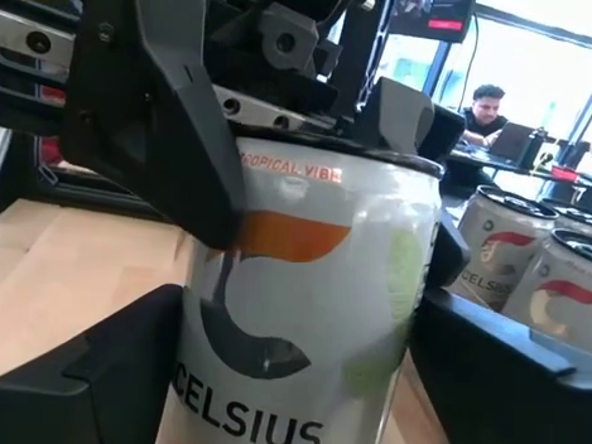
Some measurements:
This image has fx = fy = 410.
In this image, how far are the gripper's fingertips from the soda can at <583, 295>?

18.1 cm in a straight line.

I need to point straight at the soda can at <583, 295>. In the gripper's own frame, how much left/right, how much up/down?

Go 15.2 cm right and 4.8 cm down.

